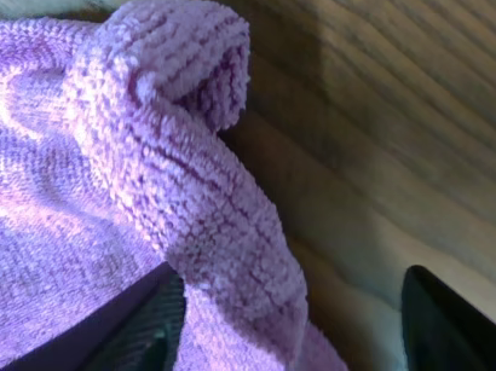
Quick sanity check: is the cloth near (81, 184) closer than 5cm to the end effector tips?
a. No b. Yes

a.

